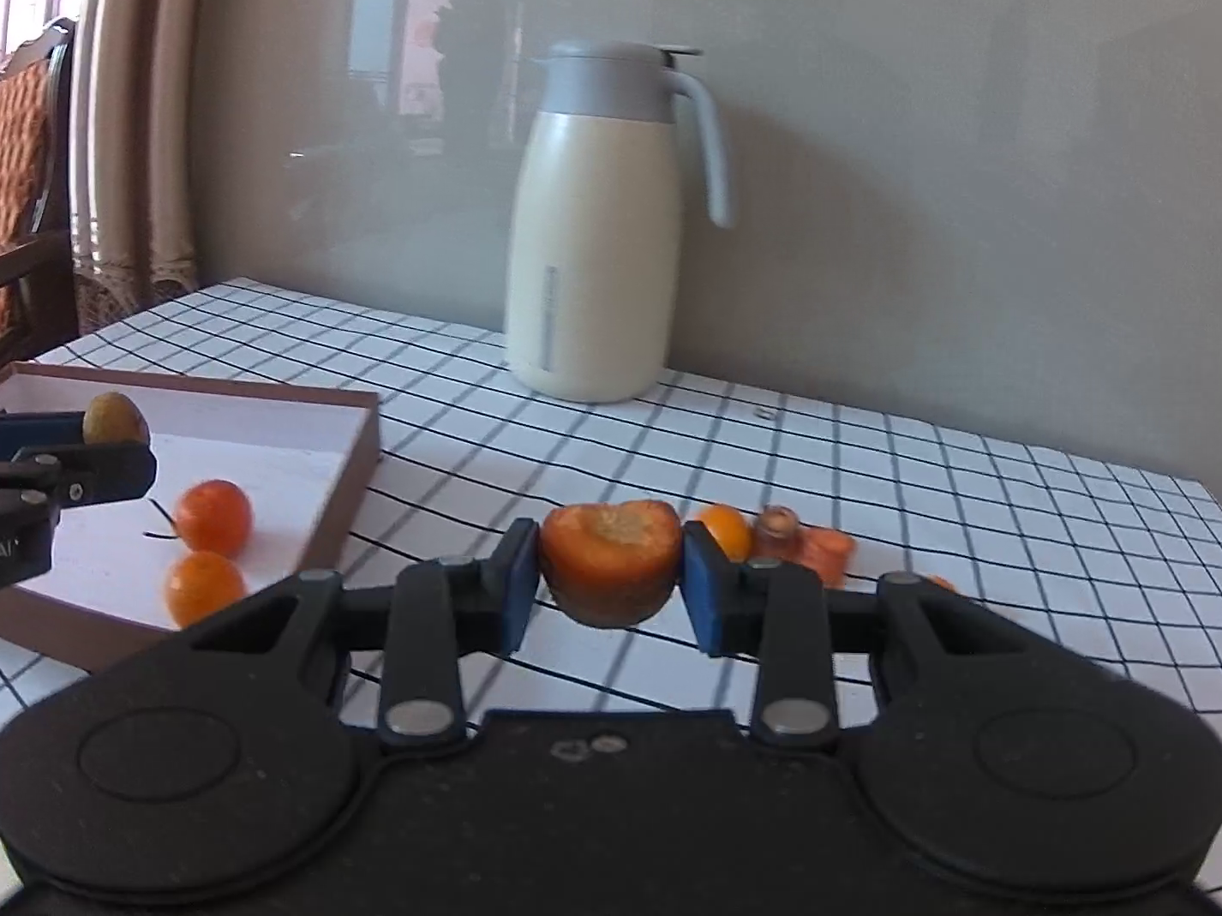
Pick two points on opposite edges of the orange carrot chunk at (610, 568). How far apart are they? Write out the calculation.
Physical span ≈ 2.8 cm
Opposite edges: (610, 504), (610, 628)
Span in pixels = 628 − 504 = 124 px
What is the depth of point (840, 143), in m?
0.491
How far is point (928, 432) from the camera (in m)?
0.511
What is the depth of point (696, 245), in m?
0.559
